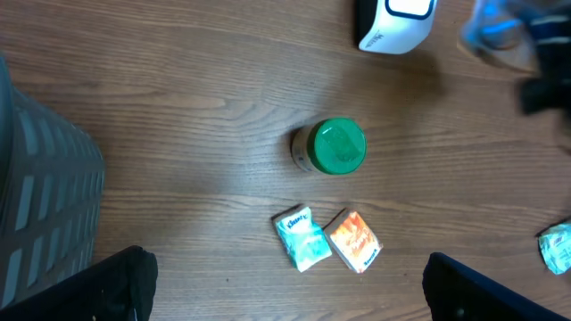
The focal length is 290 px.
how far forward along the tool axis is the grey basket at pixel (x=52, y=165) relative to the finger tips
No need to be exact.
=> The grey basket at pixel (x=52, y=165) is 8 cm ahead.
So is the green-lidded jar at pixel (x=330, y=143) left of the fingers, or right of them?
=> My answer: right.
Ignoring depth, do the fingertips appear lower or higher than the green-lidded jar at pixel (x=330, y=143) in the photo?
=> The fingertips are lower in the photo.
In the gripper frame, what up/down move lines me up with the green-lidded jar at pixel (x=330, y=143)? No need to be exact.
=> For the arm to point straight at the green-lidded jar at pixel (x=330, y=143), its up/down shift in the tool frame is 5 cm down.
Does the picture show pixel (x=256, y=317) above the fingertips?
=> No.
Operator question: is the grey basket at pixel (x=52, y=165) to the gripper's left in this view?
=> yes
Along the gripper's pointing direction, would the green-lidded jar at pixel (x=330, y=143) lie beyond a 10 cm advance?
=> yes
